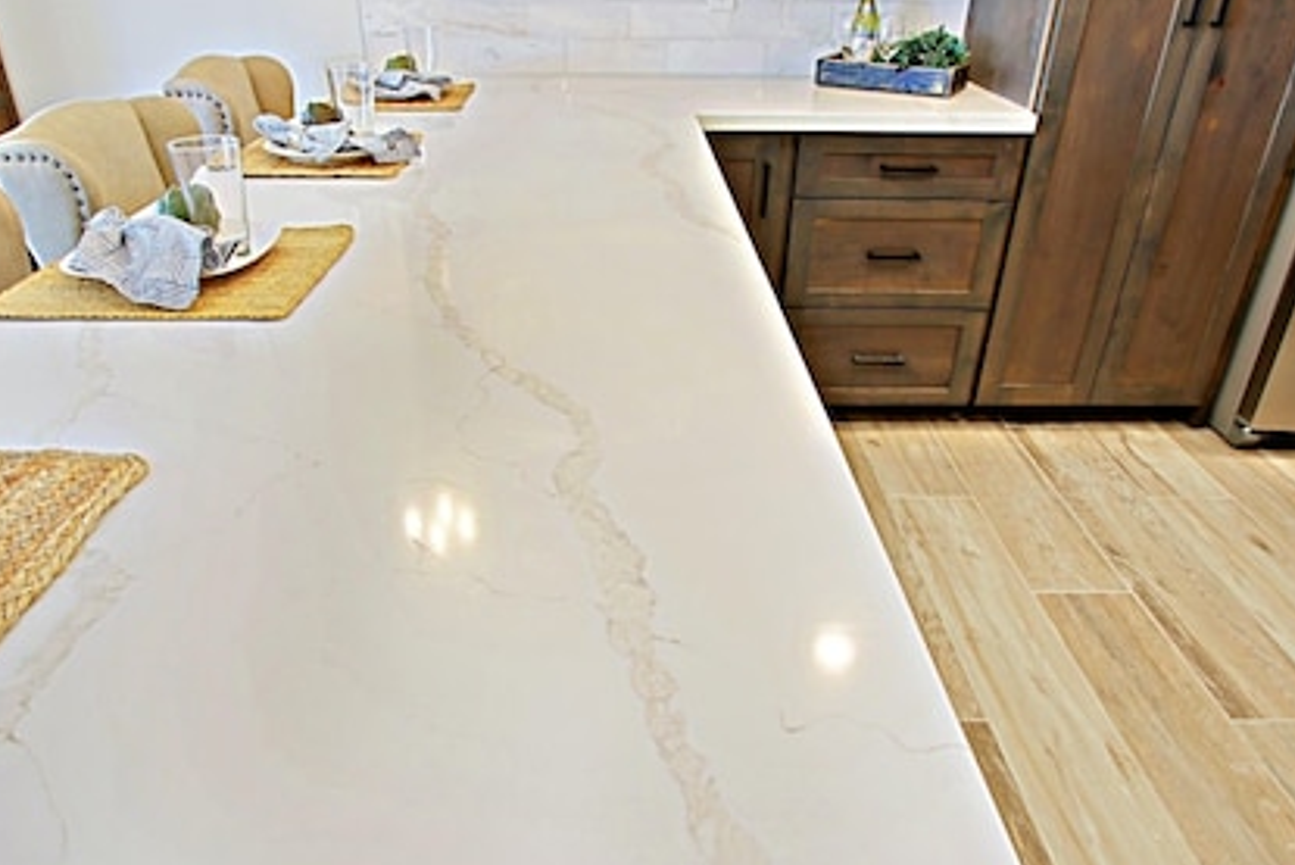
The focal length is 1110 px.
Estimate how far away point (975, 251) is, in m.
2.90
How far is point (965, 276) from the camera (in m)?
2.93
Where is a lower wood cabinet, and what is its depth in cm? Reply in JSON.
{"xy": [1159, 160], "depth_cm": 275.7}
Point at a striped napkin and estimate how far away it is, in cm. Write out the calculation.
Pixel: (141, 257)
Edge pixels: (76, 245), (204, 266)
Size in the image = √((204 − 76)² + (266 − 245)²) = 130 px
True size ≈ 17.4 cm
Distance = focal length × true size ÷ size in the image = 1110 × 17.4 ÷ 130 = 148.6 cm
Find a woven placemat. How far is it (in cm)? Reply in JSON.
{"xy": [213, 298], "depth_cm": 150.1}
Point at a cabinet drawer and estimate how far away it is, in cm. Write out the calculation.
Pixel: (909, 167)
Edge pixels: (797, 167), (1021, 163)
Size in the image = √((1021 − 797)² + (167 − 163)²) = 224 px
True size ≈ 56.3 cm
Distance = focal length × true size ÷ size in the image = 1110 × 56.3 ÷ 224 = 279.0 cm
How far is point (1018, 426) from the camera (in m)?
3.12
